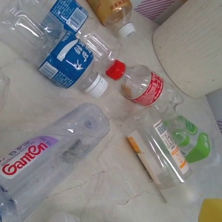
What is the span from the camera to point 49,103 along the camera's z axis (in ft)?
0.989

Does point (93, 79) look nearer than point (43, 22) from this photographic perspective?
No

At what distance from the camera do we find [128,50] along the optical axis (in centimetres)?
52.2

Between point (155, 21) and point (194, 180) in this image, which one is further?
point (155, 21)

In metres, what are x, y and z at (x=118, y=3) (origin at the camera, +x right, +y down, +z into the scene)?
(0.012, -0.200, 0.454)

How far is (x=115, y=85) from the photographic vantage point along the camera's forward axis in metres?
0.426

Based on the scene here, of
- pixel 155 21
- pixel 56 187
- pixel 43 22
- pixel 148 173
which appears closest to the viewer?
pixel 56 187

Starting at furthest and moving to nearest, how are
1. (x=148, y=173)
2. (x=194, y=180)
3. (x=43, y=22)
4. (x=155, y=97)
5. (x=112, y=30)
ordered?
(x=112, y=30), (x=155, y=97), (x=148, y=173), (x=194, y=180), (x=43, y=22)

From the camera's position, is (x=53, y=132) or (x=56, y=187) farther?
(x=56, y=187)

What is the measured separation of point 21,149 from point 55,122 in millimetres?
58

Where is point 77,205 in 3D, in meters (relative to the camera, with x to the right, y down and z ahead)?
(-0.039, 0.108, 0.263)

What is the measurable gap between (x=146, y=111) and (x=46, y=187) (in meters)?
0.216

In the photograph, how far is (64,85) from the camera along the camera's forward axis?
30.2 cm

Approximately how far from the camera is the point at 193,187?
35.4cm

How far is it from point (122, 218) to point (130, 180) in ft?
0.190

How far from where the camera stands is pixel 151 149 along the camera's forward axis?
354mm

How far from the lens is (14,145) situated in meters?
0.241

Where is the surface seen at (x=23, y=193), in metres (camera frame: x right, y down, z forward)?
(-0.069, 0.065, 0.174)

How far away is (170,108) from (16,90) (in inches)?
10.84

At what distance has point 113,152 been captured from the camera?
13.66 inches

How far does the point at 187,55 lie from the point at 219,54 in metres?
0.064

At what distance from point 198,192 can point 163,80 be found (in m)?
0.190

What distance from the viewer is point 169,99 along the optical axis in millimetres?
436
